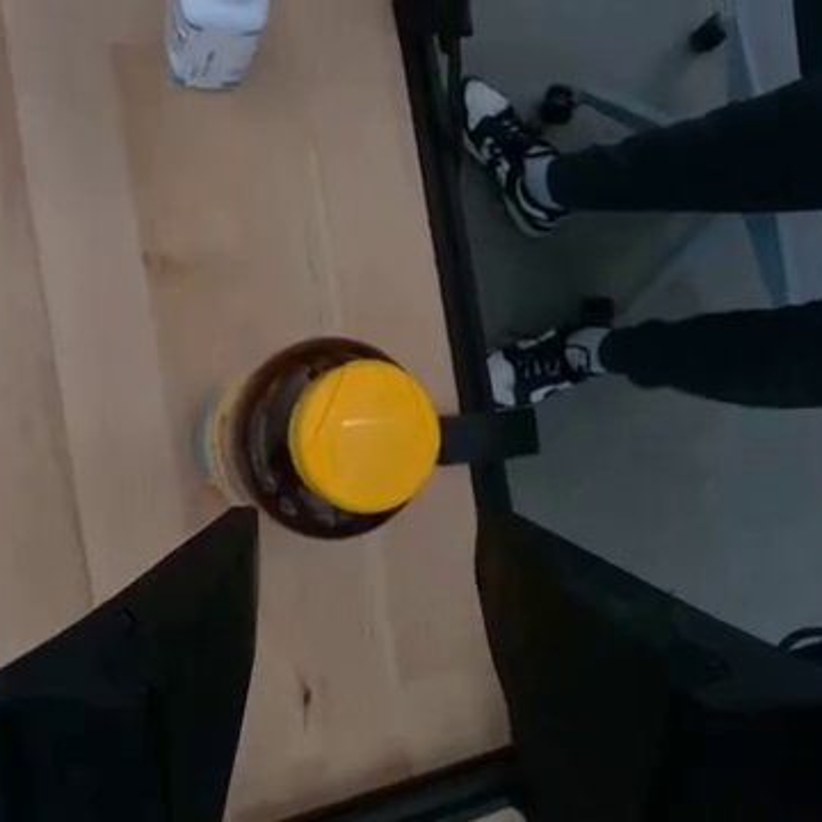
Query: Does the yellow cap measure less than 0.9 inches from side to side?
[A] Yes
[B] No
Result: B
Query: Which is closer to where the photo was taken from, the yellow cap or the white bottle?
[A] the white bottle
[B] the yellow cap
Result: B
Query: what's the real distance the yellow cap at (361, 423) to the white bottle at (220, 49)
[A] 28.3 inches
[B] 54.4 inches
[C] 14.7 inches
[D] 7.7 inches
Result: D
